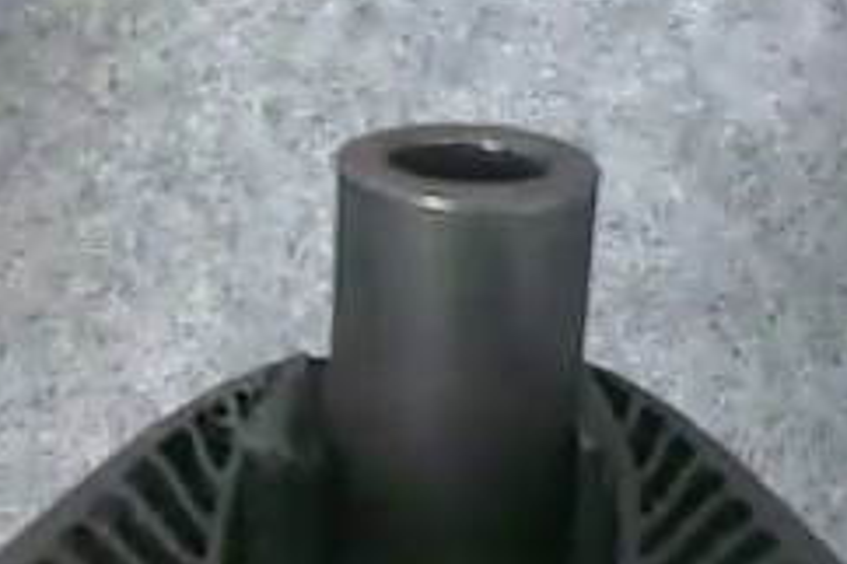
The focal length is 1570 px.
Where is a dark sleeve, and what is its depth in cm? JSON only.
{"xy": [463, 341], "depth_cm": 11.4}
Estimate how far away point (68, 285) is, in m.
0.266
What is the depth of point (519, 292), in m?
0.113
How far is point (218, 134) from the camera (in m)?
0.272
